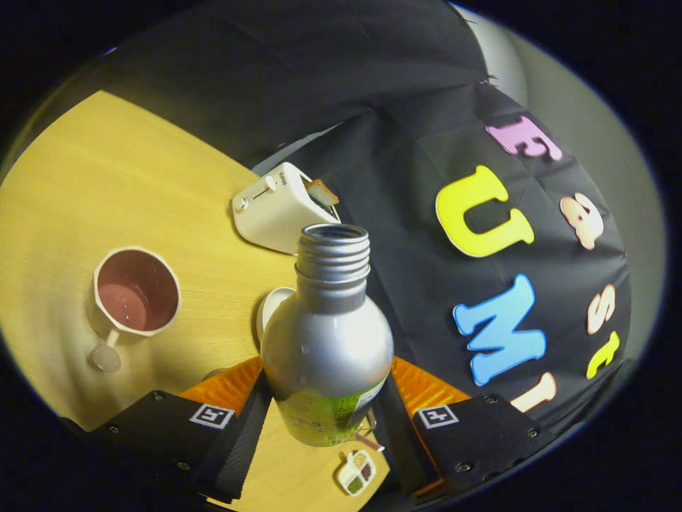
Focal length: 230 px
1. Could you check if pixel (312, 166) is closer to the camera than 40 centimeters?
No
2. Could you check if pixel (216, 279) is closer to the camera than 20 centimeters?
No
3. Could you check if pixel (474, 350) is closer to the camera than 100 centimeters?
Yes
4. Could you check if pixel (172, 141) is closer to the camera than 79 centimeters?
Yes
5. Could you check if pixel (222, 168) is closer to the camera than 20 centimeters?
No
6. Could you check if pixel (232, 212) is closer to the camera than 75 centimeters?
Yes
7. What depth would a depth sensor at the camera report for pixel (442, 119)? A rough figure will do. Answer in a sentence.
From the lens, pixel (442, 119) is about 71 centimeters away.
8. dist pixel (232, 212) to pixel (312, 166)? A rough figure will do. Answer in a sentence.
The distance of pixel (232, 212) from pixel (312, 166) is about 47 centimeters.
